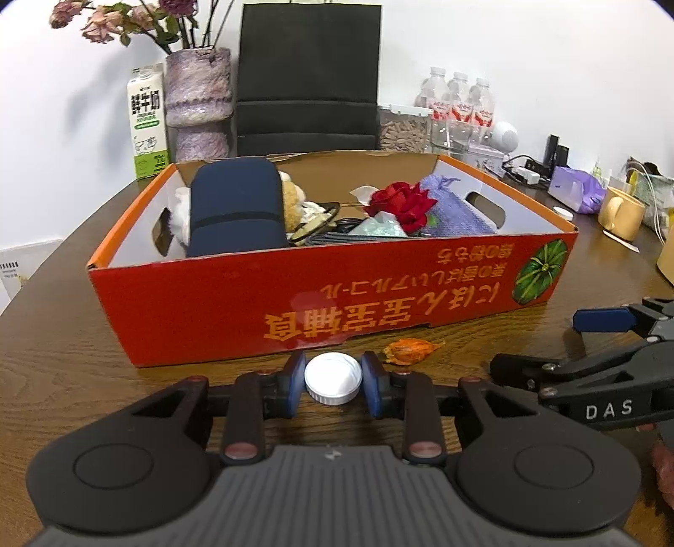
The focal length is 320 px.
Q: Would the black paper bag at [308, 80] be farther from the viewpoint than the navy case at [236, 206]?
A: Yes
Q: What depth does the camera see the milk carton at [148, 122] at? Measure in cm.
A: Roughly 47.0 cm
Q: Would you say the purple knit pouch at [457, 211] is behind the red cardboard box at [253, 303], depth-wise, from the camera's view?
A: Yes
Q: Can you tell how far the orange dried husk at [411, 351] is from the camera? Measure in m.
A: Roughly 0.173 m
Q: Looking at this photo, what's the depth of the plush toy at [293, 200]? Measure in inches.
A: Roughly 10.5 in
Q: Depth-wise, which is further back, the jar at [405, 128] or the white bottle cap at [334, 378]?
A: The jar
